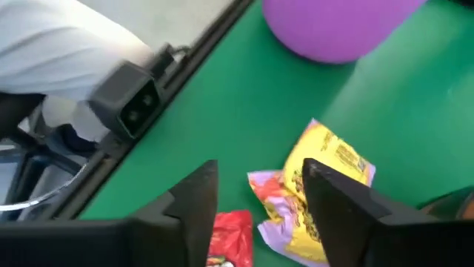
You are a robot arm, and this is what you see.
The red candy packet has a depth from the camera of 18 centimeters.
The lateral correction needed for the red candy packet is to the left.
Aiming the end effector at the red candy packet requires, in the camera image, a move down.
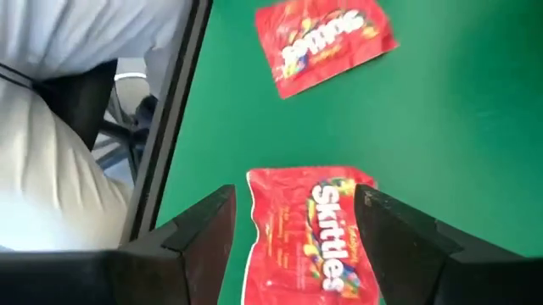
The red candy packet near (308, 269) has a depth from the camera of 15 centimeters.
The lateral correction needed for the red candy packet near (308, 269) is to the right.
Aiming the end effector at the red candy packet near (308, 269) requires, in the camera image, a move down.
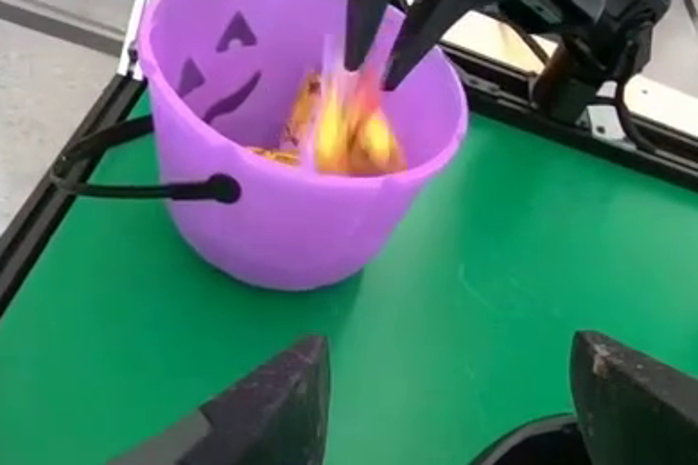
The purple bucket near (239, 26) has a depth from the camera of 37 centimeters.
The lateral correction needed for the purple bucket is to the left.
Aiming the end effector at the purple bucket requires, in the camera image, a move up.
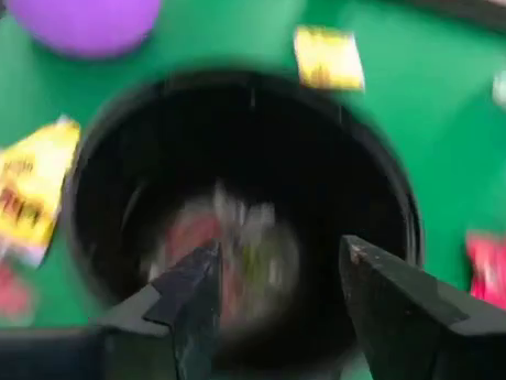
The yellow candy packet near (330, 69) has a depth from the camera of 41 centimeters.
The lateral correction needed for the yellow candy packet near (330, 69) is to the right.
Aiming the end effector at the yellow candy packet near (330, 69) requires, in the camera image, a move up.
